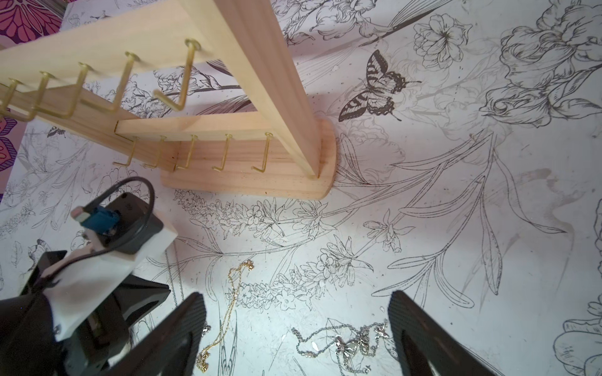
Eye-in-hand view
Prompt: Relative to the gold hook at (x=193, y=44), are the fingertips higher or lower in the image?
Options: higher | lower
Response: lower

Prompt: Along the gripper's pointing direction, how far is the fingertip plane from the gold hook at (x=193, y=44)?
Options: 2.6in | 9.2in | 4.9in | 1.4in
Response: 2.6in

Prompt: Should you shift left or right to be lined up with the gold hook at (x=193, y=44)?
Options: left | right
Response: left

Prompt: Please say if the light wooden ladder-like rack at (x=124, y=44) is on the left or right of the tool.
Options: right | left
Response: left

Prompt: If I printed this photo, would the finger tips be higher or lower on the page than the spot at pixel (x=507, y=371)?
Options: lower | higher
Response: higher

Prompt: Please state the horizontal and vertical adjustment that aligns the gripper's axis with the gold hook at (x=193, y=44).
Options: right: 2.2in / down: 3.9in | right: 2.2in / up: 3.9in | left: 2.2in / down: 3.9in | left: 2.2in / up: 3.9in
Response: left: 2.2in / up: 3.9in

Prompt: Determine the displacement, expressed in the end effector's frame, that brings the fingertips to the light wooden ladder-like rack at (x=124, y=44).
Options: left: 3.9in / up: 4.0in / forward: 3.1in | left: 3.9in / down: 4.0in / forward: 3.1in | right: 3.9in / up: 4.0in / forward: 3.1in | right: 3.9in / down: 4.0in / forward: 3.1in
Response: left: 3.9in / up: 4.0in / forward: 3.1in

